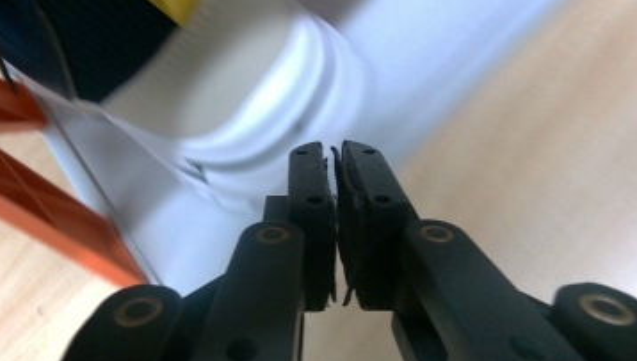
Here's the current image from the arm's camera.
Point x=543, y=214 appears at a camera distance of 0.134 m.
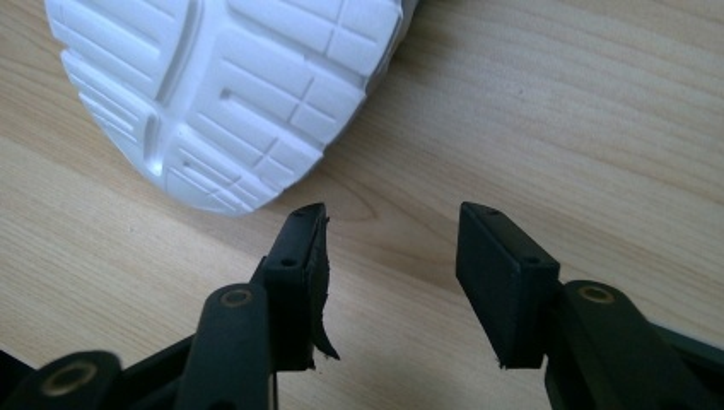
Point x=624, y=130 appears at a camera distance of 0.140 m.
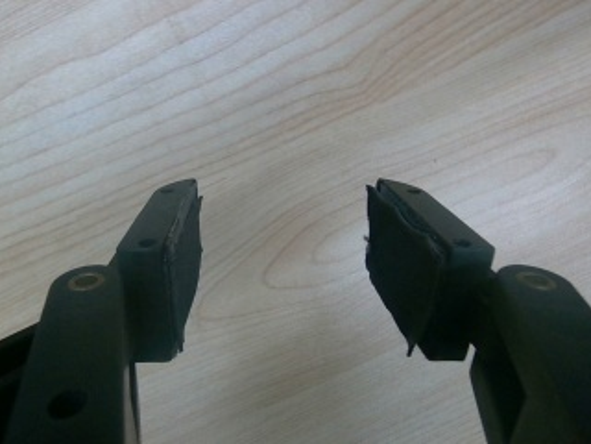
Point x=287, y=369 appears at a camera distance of 0.163 m.
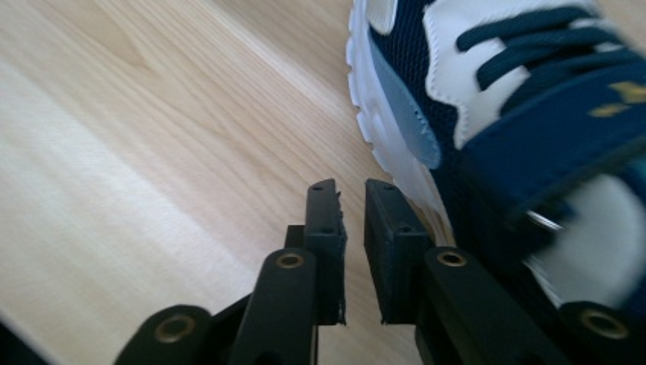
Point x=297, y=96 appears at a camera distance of 0.154 m.
